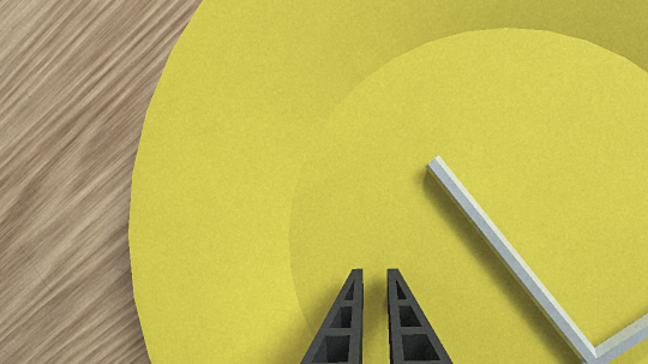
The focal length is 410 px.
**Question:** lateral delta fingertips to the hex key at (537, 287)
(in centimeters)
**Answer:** 5.1 centimeters right

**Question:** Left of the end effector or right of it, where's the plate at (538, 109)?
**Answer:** Right

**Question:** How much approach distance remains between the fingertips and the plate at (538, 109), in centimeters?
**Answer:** 1.6 centimeters

